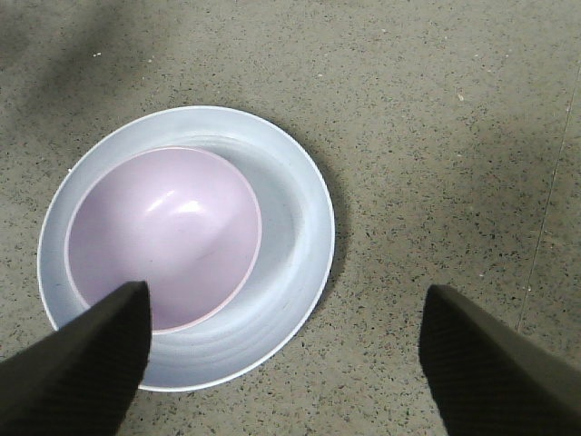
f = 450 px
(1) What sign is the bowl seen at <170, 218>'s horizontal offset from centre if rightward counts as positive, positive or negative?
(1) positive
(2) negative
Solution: 2
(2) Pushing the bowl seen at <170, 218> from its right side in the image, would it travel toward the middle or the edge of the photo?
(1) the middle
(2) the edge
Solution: 2
